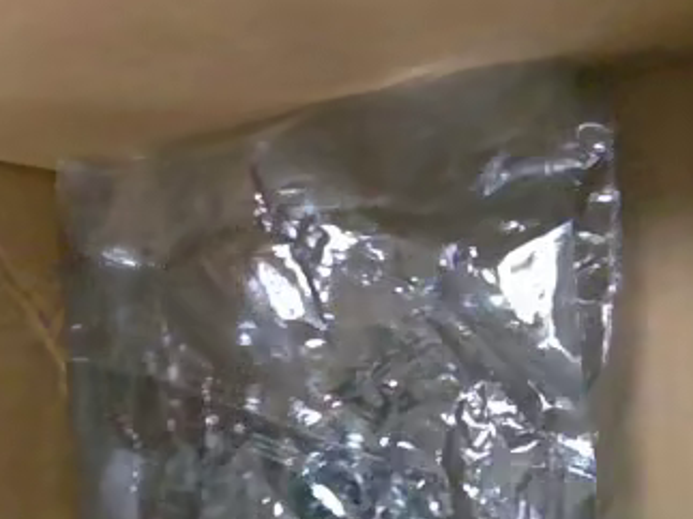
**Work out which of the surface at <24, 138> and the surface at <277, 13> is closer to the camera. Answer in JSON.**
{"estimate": "surface at <277, 13>"}

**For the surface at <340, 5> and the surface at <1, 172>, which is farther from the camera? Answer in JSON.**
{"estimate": "surface at <1, 172>"}

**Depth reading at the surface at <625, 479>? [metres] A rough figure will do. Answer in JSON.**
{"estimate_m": 0.19}

